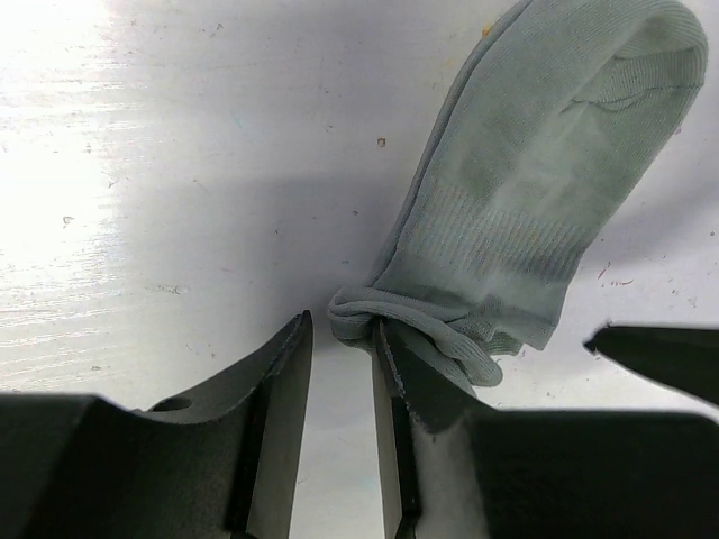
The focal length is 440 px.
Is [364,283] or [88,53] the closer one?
[88,53]

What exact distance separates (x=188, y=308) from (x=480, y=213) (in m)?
0.100

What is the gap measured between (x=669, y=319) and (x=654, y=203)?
3.08 inches

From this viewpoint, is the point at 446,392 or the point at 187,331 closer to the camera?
the point at 446,392

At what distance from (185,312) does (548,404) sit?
186mm

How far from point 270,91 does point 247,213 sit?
1.37 inches

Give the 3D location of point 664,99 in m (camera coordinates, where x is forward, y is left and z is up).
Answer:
(0.154, -0.108, 0.061)

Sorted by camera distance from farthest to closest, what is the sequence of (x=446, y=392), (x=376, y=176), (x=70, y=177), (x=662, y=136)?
1. (x=662, y=136)
2. (x=376, y=176)
3. (x=70, y=177)
4. (x=446, y=392)

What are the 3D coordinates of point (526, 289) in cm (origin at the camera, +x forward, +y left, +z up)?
(18.0, -6.9, -0.7)

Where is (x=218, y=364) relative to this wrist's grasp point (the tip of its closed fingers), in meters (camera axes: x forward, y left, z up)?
(0.000, 0.042, -0.014)

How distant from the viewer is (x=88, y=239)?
118 millimetres

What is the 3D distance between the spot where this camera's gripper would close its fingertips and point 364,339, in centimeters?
1.3

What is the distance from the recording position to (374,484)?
0.209 meters

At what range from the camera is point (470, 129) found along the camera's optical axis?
135mm

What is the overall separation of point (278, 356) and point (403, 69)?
0.087 m

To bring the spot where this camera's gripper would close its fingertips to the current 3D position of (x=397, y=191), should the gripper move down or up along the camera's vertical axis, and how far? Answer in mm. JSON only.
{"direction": "up", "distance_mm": 44}

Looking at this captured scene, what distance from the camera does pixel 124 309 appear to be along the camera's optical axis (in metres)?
0.130

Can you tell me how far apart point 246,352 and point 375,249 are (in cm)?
5.7

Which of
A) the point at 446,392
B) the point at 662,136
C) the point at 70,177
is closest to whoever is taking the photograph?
the point at 446,392

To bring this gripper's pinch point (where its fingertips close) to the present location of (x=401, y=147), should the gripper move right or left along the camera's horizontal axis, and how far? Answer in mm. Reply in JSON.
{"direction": "right", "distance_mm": 19}

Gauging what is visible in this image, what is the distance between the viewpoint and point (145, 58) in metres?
0.104

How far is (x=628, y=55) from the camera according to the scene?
5.58 inches

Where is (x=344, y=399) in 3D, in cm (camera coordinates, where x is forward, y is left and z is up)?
(17.7, 0.5, -5.1)

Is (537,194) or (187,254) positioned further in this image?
(537,194)

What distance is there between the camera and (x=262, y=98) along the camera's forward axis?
0.116 m

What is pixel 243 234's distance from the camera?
0.132 meters

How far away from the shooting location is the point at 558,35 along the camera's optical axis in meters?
0.128
